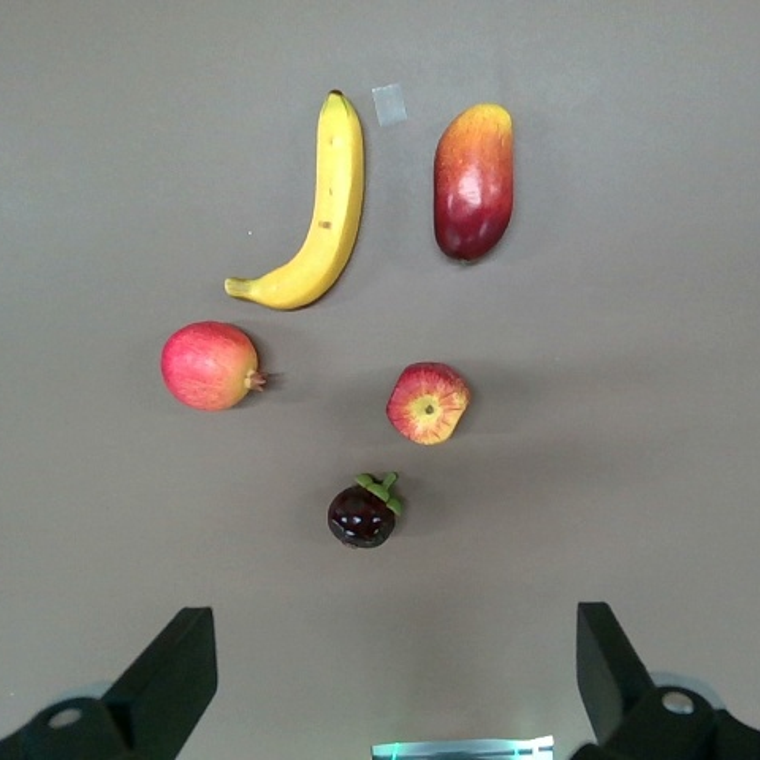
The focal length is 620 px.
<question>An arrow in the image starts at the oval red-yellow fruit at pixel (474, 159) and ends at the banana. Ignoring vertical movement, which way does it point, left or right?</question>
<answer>left</answer>
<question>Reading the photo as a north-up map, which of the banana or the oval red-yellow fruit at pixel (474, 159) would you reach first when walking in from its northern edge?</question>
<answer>the oval red-yellow fruit</answer>
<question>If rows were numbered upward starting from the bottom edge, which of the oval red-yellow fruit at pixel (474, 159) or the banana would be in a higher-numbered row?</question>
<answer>the oval red-yellow fruit</answer>
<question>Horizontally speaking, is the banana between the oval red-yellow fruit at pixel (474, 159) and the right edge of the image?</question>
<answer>no</answer>
